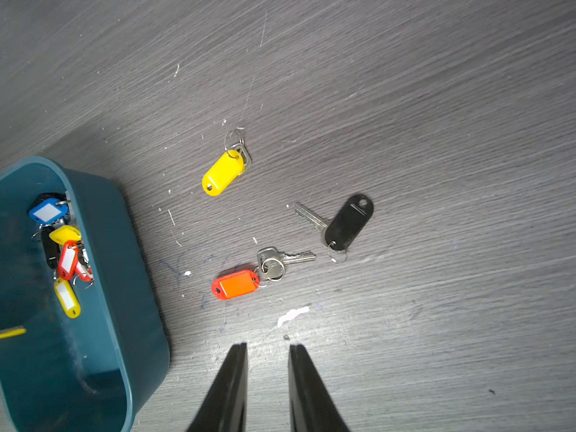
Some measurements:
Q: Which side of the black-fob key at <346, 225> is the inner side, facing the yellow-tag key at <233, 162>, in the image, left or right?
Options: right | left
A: left
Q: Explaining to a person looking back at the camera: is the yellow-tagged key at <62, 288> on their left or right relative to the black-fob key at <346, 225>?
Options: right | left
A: right
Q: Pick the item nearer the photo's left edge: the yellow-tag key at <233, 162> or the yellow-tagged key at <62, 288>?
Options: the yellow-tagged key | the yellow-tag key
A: the yellow-tagged key
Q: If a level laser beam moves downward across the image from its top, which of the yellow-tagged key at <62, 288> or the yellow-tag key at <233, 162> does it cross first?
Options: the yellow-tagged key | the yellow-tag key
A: the yellow-tag key
